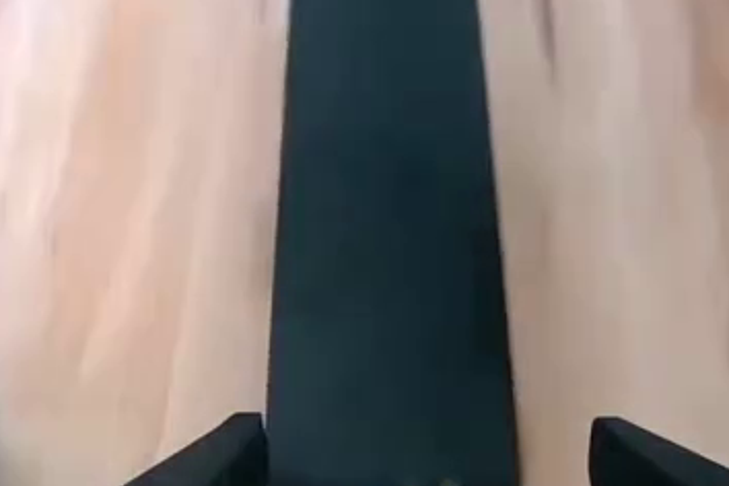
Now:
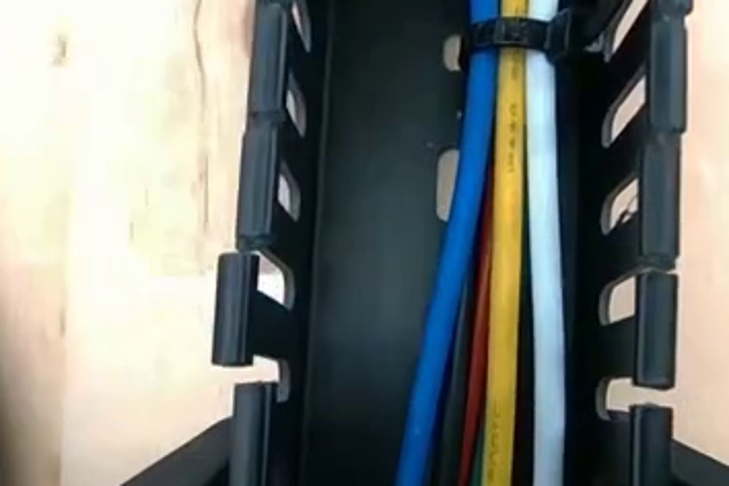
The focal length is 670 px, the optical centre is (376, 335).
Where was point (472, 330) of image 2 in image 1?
out of view
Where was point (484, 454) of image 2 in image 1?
out of view
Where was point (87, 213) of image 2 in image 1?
out of view
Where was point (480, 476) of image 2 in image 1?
out of view
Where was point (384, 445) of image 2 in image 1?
out of view
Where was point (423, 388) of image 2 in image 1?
out of view
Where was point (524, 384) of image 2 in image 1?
out of view
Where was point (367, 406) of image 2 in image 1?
out of view
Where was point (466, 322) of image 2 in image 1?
out of view
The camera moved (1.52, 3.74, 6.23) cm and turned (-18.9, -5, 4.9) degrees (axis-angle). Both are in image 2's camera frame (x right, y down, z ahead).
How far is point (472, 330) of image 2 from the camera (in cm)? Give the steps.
In image 1: out of view, so can't triangulate
Depth by eye ≈ 11.2 cm
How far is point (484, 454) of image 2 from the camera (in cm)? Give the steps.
In image 1: out of view, so can't triangulate
Depth by eye ≈ 10.5 cm
